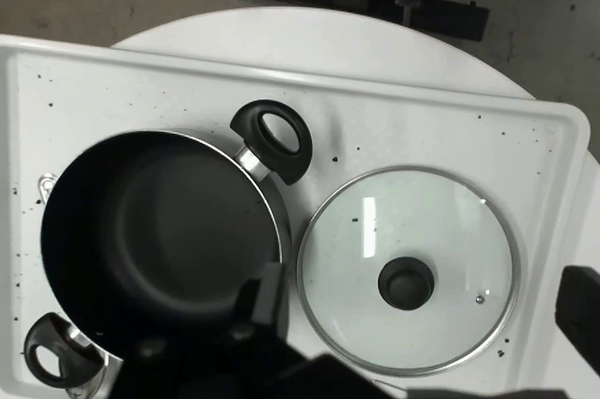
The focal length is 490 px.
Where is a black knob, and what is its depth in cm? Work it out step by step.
Pixel: (406, 279)
Edges: (386, 263), (425, 302)
Apparent span = sqrt((425 - 386)^2 + (302 - 263)^2) = 55 px
True span ≈ 5.6 cm
Distance from the camera = focal length * true span / apparent span = 490 * 5.6 / 55 = 49.9 cm
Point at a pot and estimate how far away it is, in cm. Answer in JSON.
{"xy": [164, 222], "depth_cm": 59.2}
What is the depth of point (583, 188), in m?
0.52
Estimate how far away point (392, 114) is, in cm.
52.7
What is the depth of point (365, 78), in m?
0.52
